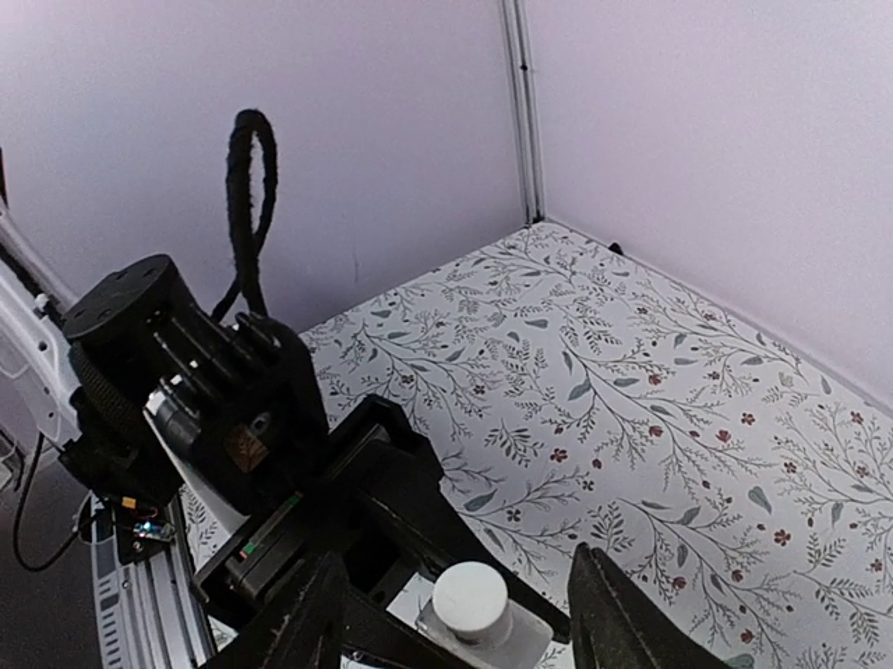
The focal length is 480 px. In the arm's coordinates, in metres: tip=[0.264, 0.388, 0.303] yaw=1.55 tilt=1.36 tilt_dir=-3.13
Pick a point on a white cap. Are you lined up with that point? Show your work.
White cap: at (469, 598)
Spot straight below the gripper: (454, 574)
Gap right in the image ≈ 0.004 m
Gap up in the image ≈ -0.007 m
Image right, in the arm's axes = (cos(yaw), sin(yaw)) = (cos(1.55), sin(1.55)) = (0.021, 1.000)
Image up, in the arm's axes = (-sin(yaw), cos(yaw)) = (-1.000, 0.021)
Move = gap right · image right + gap up · image up = 0.004 · (0.021, 1.000) + (-0.007) · (-1.000, 0.021) = (0.007, 0.004) m
New position = tip + move = (0.264, 0.388) + (0.007, 0.004) = (0.271, 0.392) m
Length of the move = √(0.007² + 0.004²) = 0.008 m
Lined up (within 0.02 m)? 0.008 < 0.02, so yes
